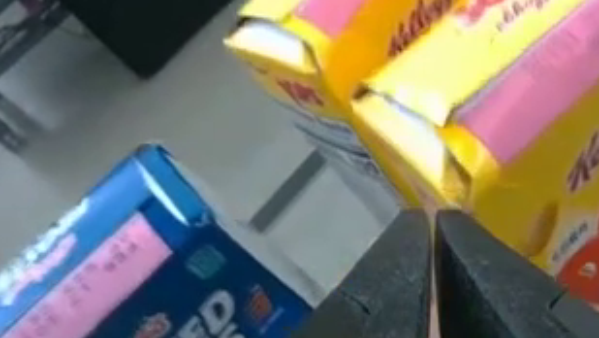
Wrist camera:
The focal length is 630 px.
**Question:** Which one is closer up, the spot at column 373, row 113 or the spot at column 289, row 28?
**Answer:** The spot at column 373, row 113

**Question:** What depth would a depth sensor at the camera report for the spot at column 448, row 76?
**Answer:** 11.1 centimeters

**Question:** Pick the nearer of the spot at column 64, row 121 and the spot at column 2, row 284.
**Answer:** The spot at column 2, row 284

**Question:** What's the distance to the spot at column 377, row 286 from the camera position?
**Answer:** 7.6 centimeters

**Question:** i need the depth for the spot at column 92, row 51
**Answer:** 277.2 centimeters

